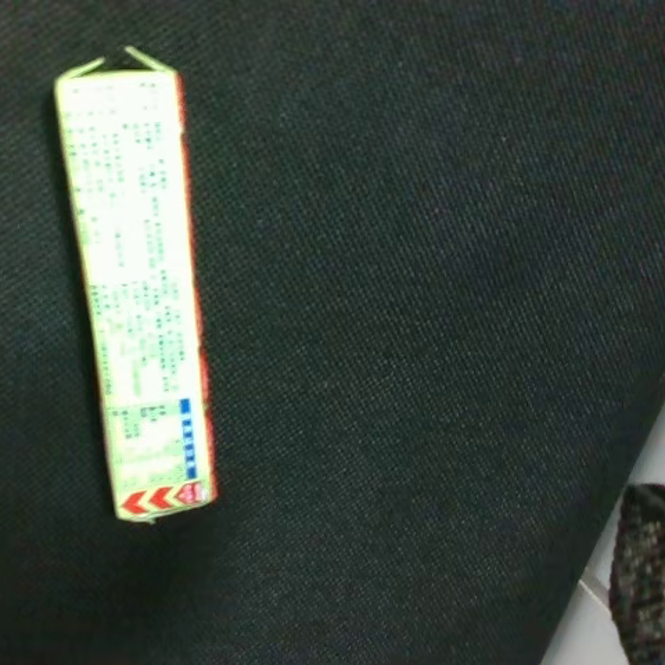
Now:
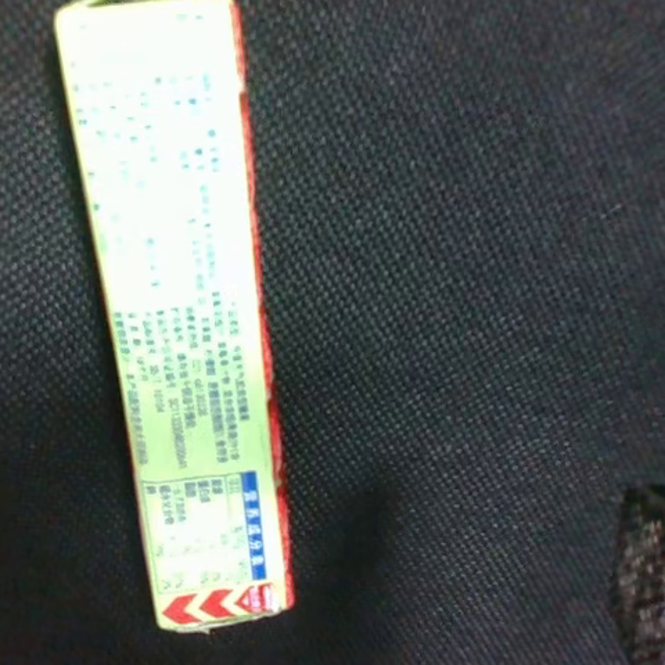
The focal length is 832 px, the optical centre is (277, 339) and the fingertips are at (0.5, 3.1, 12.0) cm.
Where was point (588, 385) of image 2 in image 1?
[421, 336]
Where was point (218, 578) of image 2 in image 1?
[162, 478]
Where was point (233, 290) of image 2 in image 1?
[175, 268]
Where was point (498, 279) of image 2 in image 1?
[357, 261]
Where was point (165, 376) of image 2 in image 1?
[127, 330]
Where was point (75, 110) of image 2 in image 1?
[68, 145]
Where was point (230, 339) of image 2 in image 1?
[173, 303]
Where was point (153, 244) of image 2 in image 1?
[119, 237]
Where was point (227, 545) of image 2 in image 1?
[169, 453]
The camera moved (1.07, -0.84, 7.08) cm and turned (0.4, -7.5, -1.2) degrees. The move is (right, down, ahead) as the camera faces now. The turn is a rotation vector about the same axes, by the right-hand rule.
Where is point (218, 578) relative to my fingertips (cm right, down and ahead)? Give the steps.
Same point in image 1: (162, 478)
Lens distortion: small
Corrected for the turn = (162, 478) rotated by (-0.4, 7.5, 1.2) degrees = (269, 481)
Shift in y = 481 − 578 = -97 px
Pixels from centre = 481 − 339 = 142 px
Depth = (focal length × move down − pixels from centre × move ahead) / shift = (832 × (-0.84) − 142 × 7.08) / (-97) = (-698.88 − 1005.36) / (-97) = -1704.24 / (-97) = 17.6 cm
Right of the camera = (x − centre x) × depth / focal length = (218 − 277) × 17.6 / 832 = -1.2 cm
Down from the camera = (y − centre y) × depth / focal length = (578 − 339) × 17.6 / 832 = 5.1 cm
From the fingertips = (right, down, depth) − fingertips = (-1.2, 5.1, 17.6) − (0.5, 3.1, 12.0) = (-1.7, 2.0, 5.6) cm
Between the fingers? no
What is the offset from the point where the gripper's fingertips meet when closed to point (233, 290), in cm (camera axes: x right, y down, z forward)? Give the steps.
Same point in image 1: (175, 268)
Lens distortion: small
Corrected for the turn = (175, 268) rotated by (-0.4, 7.5, 1.2) degrees = (286, 273)
Shift in x = 286 − 233 = 53 px
Pixels from centre = 286 − 277 = 9 px
Depth = (focal length × move right − pixels from centre × move ahead) / shift = (832 × 1.07 − 9 × 7.08) / 53 = (890.24 − 63.72) / 53 = 826.52 / 53 = 15.6 cm
Right of the camera = (x − centre x) × depth / focal length = (233 − 277) × 15.6 / 832 = -0.8 cm
Down from the camera = (y − centre y) × depth / focal length = (290 − 339) × 15.6 / 832 = -0.9 cm
From the fingertips = (right, down, depth) − fingertips = (-0.8, -0.9, 15.6) − (0.5, 3.1, 12.0) = (-1.3, -4.0, 3.6) cm
Between the fingers? no
